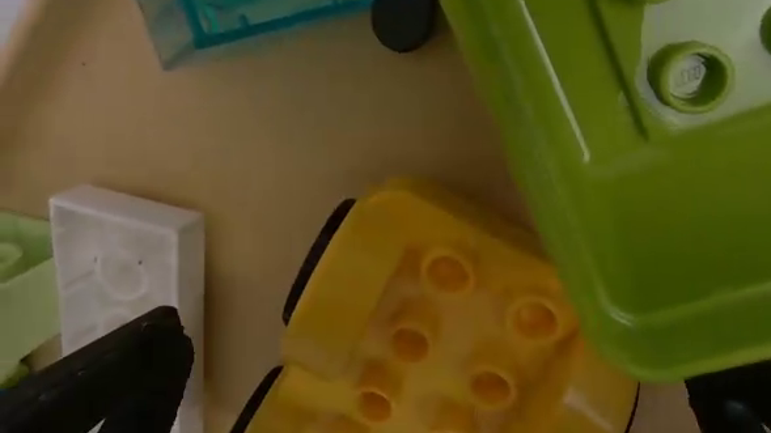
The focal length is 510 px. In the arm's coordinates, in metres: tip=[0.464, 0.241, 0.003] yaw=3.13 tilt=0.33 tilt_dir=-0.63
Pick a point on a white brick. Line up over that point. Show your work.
White brick: pixel (125, 253)
Going straight down, the gripper lands at: (432, 338)
Error right in the picture ~ -0.070 m
Error up in the picture ~ 0.008 m
Picture right, in the arm's axes = (cos(yaw), sin(yaw)) = (cos(3.13), sin(3.13)) = (-1.000, 0.012)
Picture up, in the arm's axes = (-sin(yaw), cos(yaw)) = (-0.012, -1.000)
Move = error right * picture right + error up * picture up = -0.070 * (-1.000, 0.012) + 0.008 * (-0.012, -1.000) = (0.070, -0.009) m
Goal = tip + move = (0.464, 0.241) + (0.070, -0.009) = (0.534, 0.232) m
Distance to move = sqrt(0.070**2 + (-0.009)**2) = 0.071 m
Lined up before moving (within 0.02 m)? 0.071 >= 0.02, so no
